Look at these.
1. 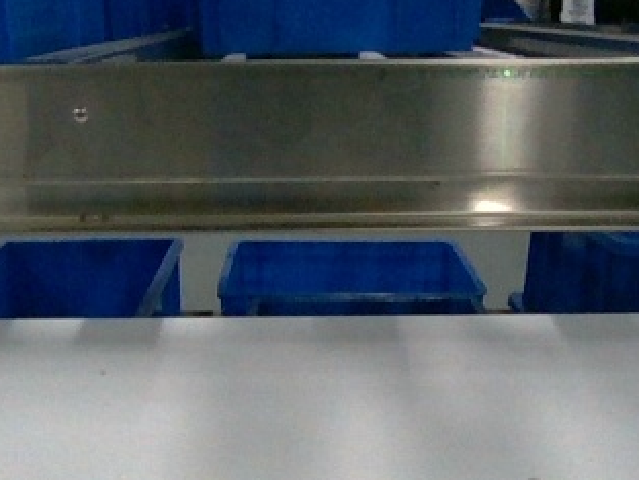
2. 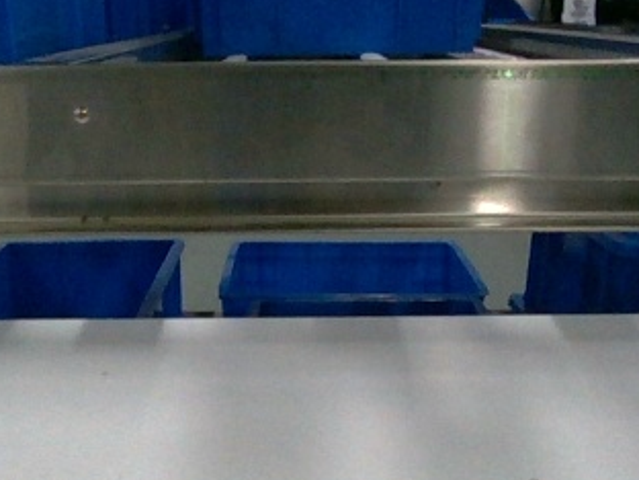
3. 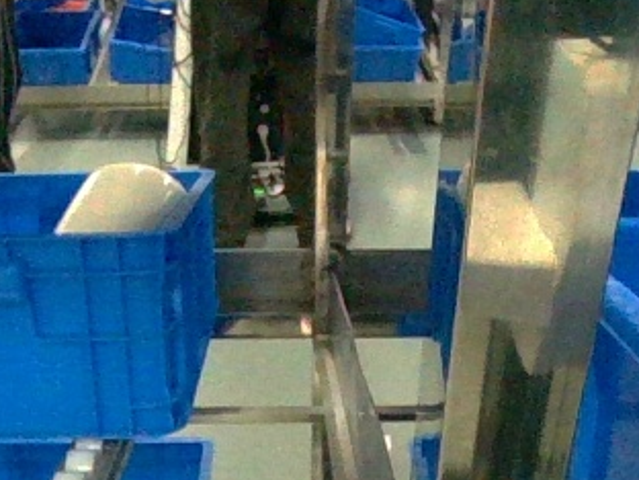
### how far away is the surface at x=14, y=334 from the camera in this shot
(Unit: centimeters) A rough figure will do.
around 60 cm

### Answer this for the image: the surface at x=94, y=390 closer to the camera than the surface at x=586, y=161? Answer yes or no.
no

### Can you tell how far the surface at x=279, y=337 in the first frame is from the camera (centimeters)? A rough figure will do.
around 55 cm

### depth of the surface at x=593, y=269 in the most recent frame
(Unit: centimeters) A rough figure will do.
around 21 cm

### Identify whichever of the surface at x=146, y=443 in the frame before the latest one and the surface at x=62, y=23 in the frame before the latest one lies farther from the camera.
the surface at x=62, y=23 in the frame before the latest one

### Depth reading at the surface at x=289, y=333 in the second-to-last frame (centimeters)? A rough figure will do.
around 56 cm

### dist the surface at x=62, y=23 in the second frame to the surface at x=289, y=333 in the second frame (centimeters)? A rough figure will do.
around 37 cm

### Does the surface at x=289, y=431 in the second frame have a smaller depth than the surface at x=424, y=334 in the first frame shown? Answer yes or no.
yes

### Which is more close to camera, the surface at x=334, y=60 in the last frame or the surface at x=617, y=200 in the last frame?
the surface at x=617, y=200 in the last frame

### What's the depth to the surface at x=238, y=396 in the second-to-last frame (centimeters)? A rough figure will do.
around 49 cm

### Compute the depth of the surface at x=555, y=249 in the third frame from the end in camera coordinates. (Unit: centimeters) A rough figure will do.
around 103 cm

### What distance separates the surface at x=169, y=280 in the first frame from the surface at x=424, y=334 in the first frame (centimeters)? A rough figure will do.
around 81 cm

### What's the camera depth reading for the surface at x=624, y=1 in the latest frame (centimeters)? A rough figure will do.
around 18 cm

